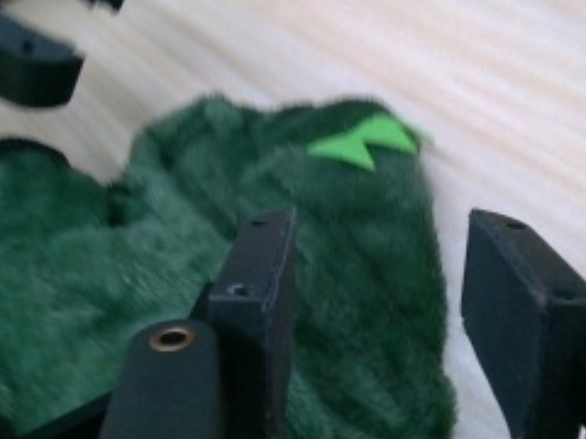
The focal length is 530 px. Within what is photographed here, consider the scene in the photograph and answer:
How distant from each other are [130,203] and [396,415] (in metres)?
0.10

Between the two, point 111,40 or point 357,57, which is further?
point 111,40

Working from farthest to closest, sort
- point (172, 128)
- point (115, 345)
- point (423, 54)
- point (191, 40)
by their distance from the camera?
point (191, 40) > point (423, 54) > point (172, 128) > point (115, 345)

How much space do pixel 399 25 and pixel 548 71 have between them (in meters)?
0.07

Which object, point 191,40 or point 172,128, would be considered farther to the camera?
point 191,40

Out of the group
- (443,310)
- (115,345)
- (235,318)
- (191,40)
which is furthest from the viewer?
(191,40)

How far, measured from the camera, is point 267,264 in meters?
0.08

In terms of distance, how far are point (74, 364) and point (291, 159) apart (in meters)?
0.08

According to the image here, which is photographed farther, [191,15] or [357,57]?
[191,15]

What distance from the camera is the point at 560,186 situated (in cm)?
18.2

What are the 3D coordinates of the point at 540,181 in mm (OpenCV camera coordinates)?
(89, -14, 184)

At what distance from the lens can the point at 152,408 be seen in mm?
55

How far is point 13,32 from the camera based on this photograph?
0.367ft

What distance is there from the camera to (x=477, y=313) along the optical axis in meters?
0.09

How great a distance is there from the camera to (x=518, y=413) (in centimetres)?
7.6

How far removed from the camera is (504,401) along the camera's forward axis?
8.2cm

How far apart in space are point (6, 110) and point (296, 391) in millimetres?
202

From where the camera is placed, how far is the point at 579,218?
6.86 inches

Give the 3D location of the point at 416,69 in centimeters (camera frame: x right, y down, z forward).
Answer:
(5.3, -6.5, 22.4)

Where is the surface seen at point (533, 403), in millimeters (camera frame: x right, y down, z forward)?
(33, 26, 72)

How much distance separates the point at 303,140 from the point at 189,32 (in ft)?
0.42

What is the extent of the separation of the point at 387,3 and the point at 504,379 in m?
0.21

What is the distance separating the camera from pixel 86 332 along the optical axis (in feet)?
0.42
